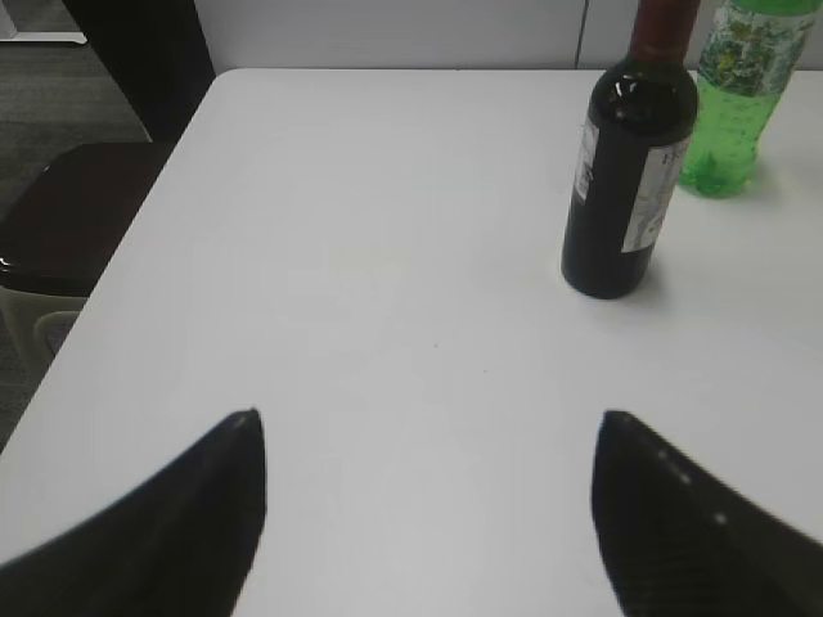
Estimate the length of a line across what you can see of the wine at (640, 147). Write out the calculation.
True span ≈ 5.5 cm
Endpoints: (584, 134), (683, 157)
Span in the image = √((683 − 584)² + (157 − 134)²) = 102 px
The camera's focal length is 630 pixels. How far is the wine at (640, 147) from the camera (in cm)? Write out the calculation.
Depth = focal length × true span ÷ span in the image = 630 × 5.5 ÷ 102 = 34.0 cm
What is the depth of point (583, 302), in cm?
43.0
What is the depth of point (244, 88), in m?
0.641
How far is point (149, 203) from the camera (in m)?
0.521
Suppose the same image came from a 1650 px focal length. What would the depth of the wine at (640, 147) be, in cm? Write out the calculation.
Depth = focal length × true span ÷ span in the image = 1650 × 5.5 ÷ 102 = 89.0 cm
